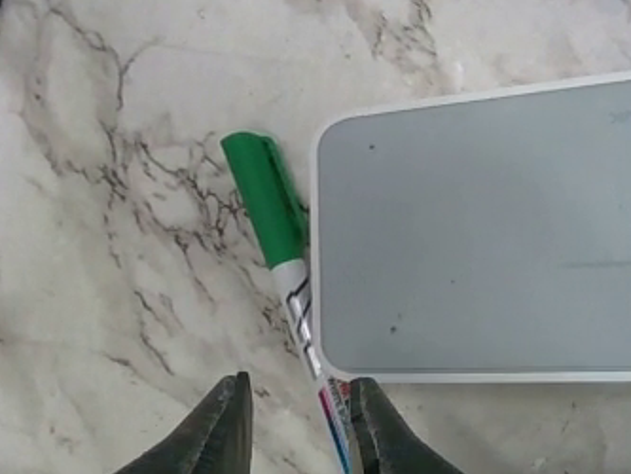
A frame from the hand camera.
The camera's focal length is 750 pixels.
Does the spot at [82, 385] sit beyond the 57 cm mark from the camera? no
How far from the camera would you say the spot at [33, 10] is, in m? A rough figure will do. Its depth is about 0.27 m.
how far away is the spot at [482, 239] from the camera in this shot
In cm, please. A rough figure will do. About 17 cm from the camera.
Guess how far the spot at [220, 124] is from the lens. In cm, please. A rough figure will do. Close to 23 cm.
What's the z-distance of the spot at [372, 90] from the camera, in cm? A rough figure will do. It's roughly 21 cm from the lens.
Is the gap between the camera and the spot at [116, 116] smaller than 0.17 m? no
